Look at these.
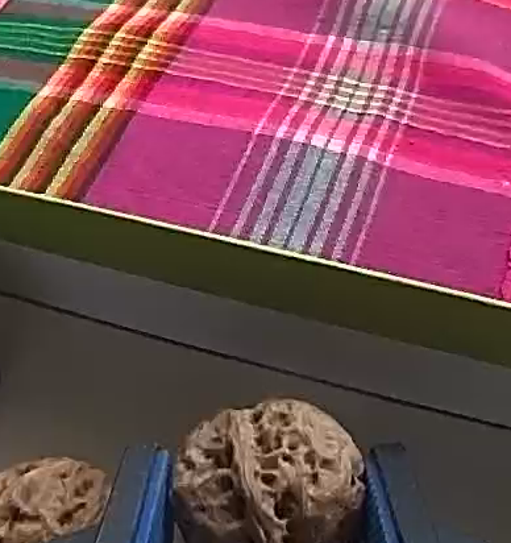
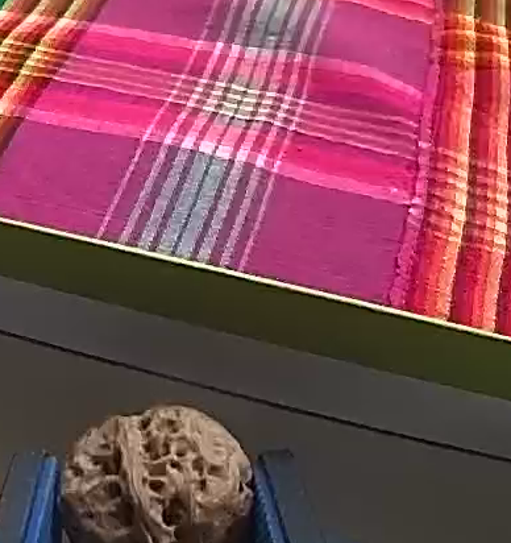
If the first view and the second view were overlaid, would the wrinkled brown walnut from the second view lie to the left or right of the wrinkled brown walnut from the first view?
left

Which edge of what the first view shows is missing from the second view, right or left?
left

